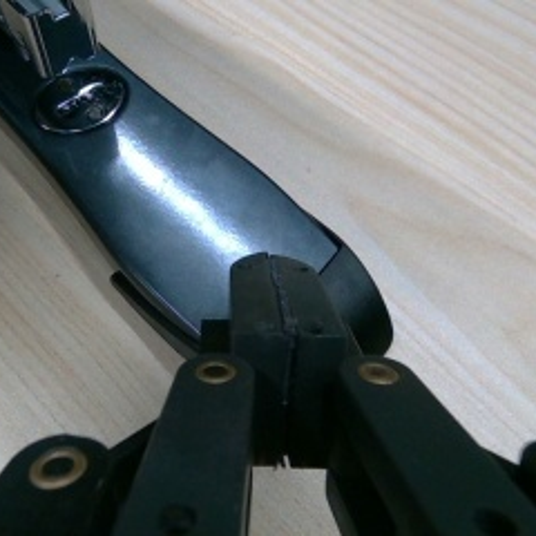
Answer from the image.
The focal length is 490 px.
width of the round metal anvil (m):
0.025
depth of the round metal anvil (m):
0.137
